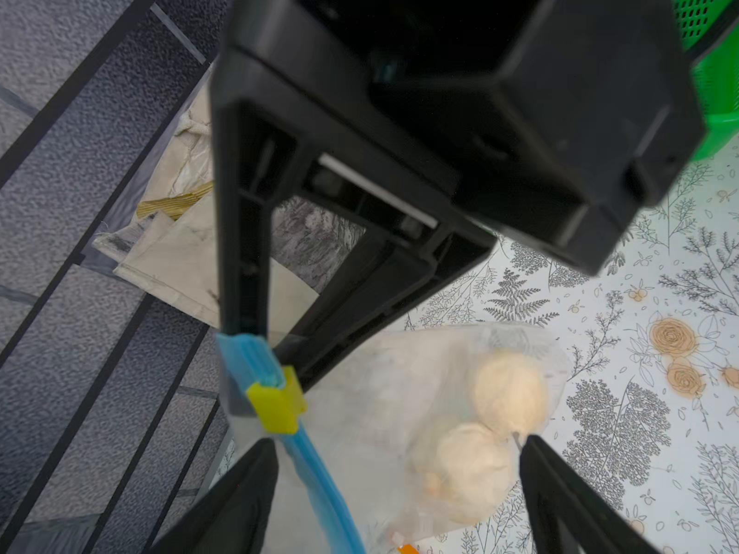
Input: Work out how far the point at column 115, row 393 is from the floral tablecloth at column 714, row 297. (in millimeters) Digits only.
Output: 737
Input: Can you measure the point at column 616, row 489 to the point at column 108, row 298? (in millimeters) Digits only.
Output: 619
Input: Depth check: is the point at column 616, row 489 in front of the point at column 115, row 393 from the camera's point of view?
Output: Yep
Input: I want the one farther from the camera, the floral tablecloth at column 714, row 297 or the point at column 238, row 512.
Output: floral tablecloth at column 714, row 297
